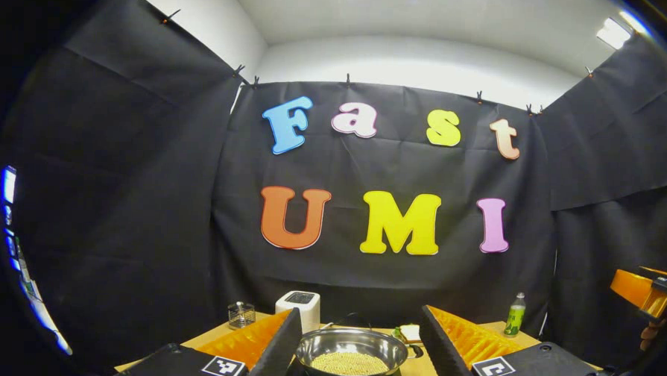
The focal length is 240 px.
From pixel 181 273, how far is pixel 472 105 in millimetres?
1704

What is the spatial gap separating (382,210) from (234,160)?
0.75 meters

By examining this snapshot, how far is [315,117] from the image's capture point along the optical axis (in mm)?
1173

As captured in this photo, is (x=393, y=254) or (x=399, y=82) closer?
(x=393, y=254)

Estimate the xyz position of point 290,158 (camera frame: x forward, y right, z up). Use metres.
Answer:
(1.107, -0.206, 0.159)

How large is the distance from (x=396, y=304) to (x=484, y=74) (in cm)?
198.5

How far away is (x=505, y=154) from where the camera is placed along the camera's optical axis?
0.97m

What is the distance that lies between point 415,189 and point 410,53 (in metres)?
1.54

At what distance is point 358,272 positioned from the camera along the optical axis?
3.016 ft

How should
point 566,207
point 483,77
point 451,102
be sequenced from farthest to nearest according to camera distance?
point 483,77, point 451,102, point 566,207

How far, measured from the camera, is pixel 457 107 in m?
1.11

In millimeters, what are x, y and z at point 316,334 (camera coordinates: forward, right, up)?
(489, -57, -409)

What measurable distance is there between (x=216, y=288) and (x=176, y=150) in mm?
710

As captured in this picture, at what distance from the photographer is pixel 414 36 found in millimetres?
1886

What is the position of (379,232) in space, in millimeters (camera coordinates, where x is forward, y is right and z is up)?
(970, 192, -211)

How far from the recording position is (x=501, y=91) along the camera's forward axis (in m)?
1.34

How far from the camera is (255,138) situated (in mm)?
1157

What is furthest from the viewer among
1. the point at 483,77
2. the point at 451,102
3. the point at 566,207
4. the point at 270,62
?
the point at 270,62

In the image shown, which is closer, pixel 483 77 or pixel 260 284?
pixel 260 284

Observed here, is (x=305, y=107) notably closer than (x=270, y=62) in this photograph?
Yes

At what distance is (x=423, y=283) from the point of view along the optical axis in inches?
34.22

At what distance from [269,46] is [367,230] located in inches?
91.14

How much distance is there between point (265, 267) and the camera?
943 mm
